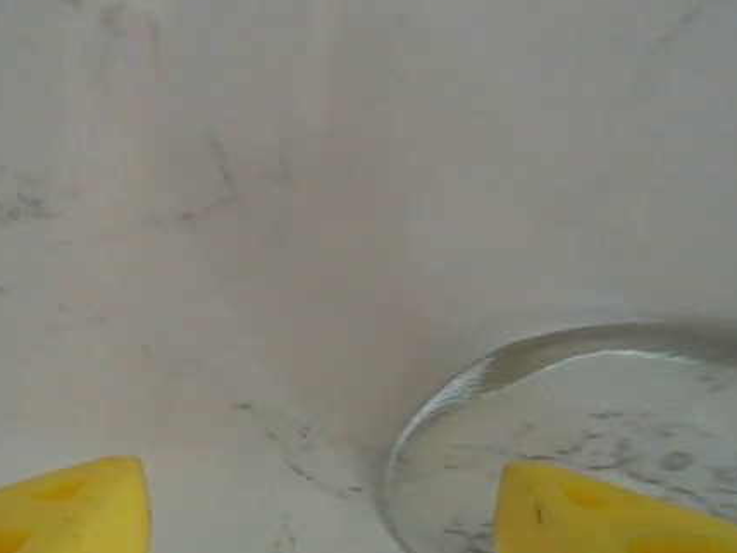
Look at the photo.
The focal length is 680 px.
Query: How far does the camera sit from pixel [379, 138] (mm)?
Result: around 130 mm
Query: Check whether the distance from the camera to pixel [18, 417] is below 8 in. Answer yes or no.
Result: yes
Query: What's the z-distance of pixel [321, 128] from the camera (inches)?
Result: around 5.1 in
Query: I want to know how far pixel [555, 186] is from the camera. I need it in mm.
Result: around 134 mm
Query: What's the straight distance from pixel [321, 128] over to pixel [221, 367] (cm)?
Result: around 5.0 cm
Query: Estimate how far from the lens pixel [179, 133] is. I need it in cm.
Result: around 12.7 cm
